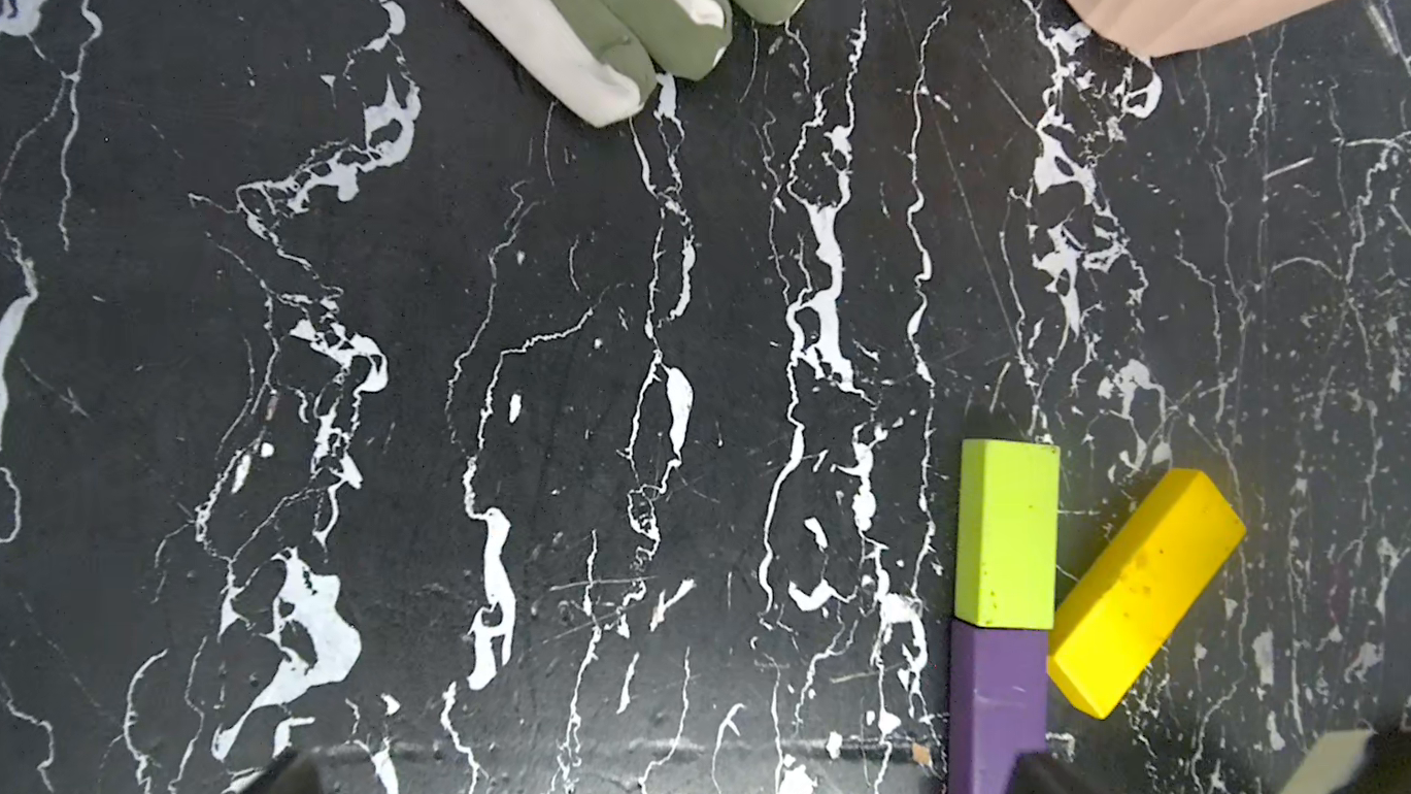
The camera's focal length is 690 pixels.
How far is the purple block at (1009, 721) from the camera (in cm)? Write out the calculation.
Physical size ≈ 3.2 cm
Edge pixels: (949, 720), (1045, 723)
Size in the image = √((1045 − 949)² + (723 − 720)²) = 96 px
Distance = focal length × physical size / size in the image = 690 × 3.2 / 96 = 23.0 cm
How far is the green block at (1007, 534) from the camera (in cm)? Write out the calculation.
Physical size ≈ 3.4 cm
Edge pixels: (957, 532), (1055, 536)
Size in the image = √((1055 − 957)² + (536 − 532)²) = 98 px
Distance = focal length × physical size / size in the image = 690 × 3.4 / 98 = 23.9 cm
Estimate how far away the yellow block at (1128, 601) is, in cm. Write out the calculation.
Physical size ≈ 9.4 cm
Edge pixels: (1061, 690), (1215, 487)
Size in the image = √((1215 − 1061)² + (690 − 487)²) = 255 px
Distance = focal length × physical size / size in the image = 690 × 9.4 / 255 = 25.4 cm
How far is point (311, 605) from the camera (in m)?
0.210
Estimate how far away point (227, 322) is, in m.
0.211
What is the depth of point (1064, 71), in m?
0.274
